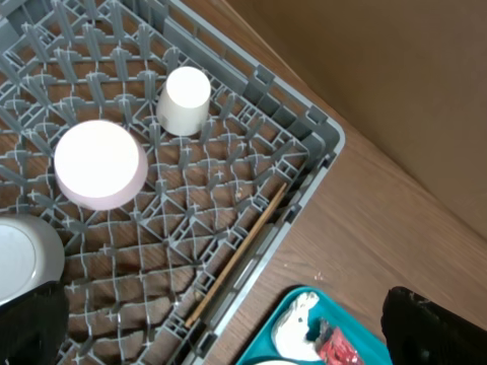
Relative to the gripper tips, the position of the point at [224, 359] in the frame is lower.
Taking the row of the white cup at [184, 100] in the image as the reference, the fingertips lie below it.
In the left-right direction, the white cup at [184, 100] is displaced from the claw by 5 centimeters to the left.
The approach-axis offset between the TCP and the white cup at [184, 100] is 35 centimeters.
